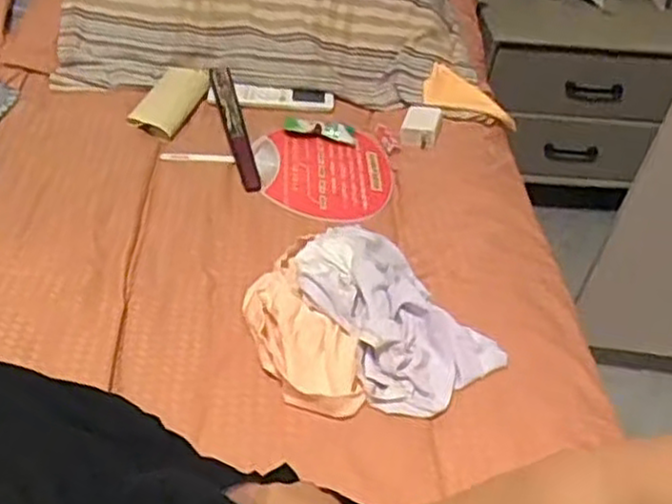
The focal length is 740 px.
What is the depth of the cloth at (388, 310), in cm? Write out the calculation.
Edges: (301, 248), (452, 397)
Actual span ≈ 23.1 cm
Span in pixels = √((452 − 301)² + (397 − 248)²) = 212 px
Depth = focal length × actual span ÷ span in pixels = 740 × 23.1 ÷ 212 = 80.6 cm
